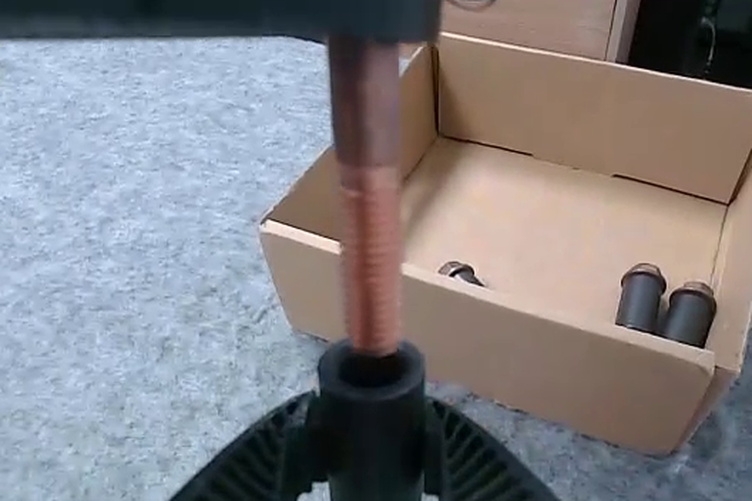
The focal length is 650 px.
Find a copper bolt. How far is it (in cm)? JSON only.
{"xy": [362, 67], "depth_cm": 8.4}
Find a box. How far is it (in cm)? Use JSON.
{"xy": [559, 171], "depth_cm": 38.6}
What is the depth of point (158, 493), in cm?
27.2
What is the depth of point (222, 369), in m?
0.312
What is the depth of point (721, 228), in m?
0.344
